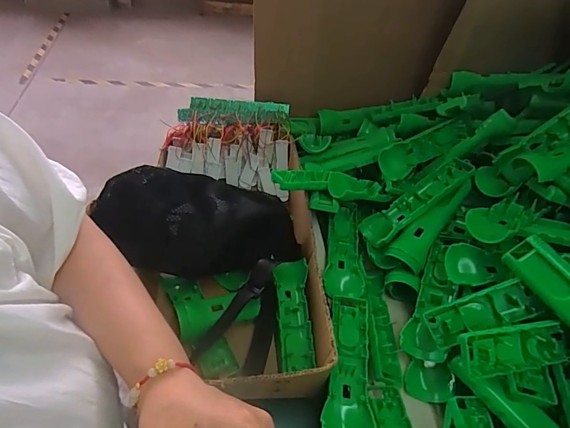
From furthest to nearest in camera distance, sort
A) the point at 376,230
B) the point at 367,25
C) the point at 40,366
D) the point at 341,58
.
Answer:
the point at 341,58 > the point at 367,25 > the point at 376,230 > the point at 40,366

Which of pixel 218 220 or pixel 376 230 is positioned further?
pixel 376 230

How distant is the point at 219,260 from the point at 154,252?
0.258ft

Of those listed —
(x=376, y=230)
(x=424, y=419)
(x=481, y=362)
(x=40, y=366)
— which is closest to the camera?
(x=40, y=366)

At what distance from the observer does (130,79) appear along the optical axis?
1.684m

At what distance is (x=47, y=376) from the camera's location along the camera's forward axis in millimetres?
215

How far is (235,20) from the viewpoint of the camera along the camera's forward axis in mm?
2034

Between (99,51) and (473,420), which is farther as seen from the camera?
(99,51)

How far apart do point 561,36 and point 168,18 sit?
1781 millimetres

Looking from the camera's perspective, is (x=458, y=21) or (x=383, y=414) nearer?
(x=383, y=414)

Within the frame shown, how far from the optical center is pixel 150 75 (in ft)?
5.656

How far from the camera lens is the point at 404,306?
0.530 m

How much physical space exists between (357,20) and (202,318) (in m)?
0.584

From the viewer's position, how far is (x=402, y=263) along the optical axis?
1.663 feet

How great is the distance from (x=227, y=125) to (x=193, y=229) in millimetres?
228

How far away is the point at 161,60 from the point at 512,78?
1585mm

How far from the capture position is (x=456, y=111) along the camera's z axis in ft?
1.827

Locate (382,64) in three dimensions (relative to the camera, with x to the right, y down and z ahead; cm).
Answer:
(19.6, -30.4, 81.4)

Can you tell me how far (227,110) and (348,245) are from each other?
0.296 m

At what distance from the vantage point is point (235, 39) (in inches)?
78.17

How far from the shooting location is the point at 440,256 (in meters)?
0.513

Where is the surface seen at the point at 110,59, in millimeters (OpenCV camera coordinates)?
(-781, -688, 1668)

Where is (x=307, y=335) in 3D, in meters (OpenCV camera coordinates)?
(0.026, 0.148, 0.480)
